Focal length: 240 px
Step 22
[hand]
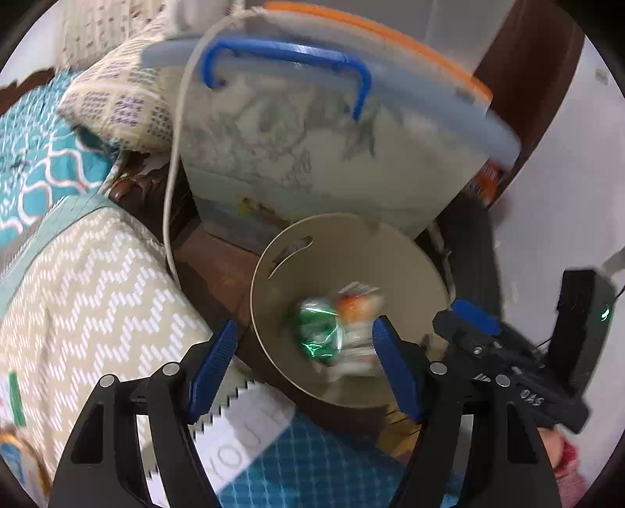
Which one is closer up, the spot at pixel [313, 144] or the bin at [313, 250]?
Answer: spot at pixel [313, 144]
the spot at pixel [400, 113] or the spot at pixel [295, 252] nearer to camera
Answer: spot at pixel [400, 113]
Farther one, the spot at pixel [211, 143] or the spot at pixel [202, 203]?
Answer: spot at pixel [202, 203]
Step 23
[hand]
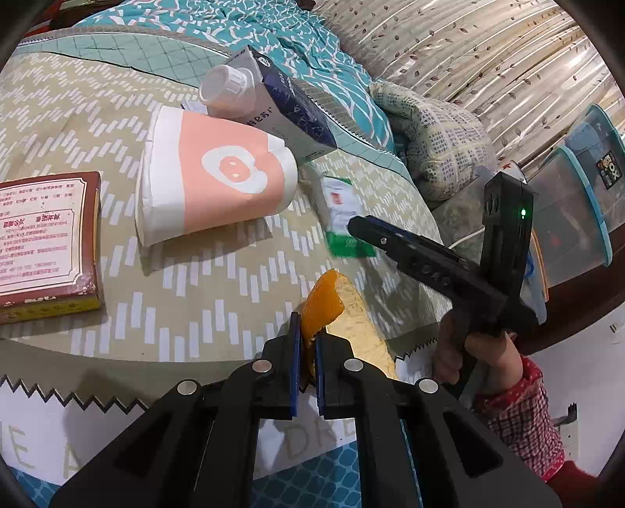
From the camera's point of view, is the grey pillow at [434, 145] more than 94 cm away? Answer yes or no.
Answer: no
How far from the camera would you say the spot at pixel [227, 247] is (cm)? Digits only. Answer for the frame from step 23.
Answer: 13.0
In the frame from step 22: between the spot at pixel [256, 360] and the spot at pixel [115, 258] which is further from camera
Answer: spot at pixel [256, 360]
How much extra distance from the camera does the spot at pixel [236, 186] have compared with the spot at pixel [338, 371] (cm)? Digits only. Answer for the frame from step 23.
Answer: 2.8
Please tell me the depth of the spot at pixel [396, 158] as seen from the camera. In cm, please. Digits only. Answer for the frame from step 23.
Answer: 47.3
